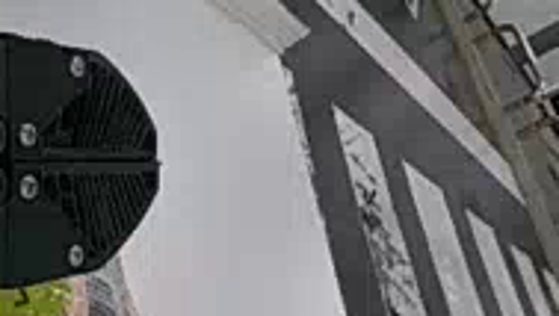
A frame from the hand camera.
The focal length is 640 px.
**Looking from the camera, how much further away is pixel x=548, y=211 than pixel x=498, y=246? (Unit: m)**
about 2.06 meters

**Distance of pixel x=241, y=217 from the lens? (Unit: m)**
about 0.52 meters

**What's the length of the vector from pixel x=241, y=217 to pixel x=548, y=211? (Unit: m)**
about 6.82 meters

**So how far is pixel x=143, y=69 from pixel x=498, y=246? (Unit: m)**
about 4.49 meters

**what is distance of pixel x=143, y=69 to the camera
(Unit: m)**
about 0.51 meters

**How far into the scene is pixel x=545, y=10, counting from the camera? (Unit: m)**
about 11.69 meters

**Check which of pixel x=273, y=240 and pixel x=341, y=45 is farther from the camera.**
pixel x=341, y=45

